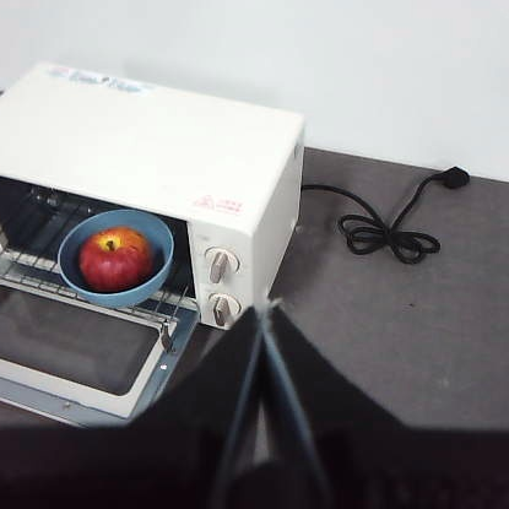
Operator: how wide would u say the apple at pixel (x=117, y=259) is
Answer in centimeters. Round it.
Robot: 7 cm
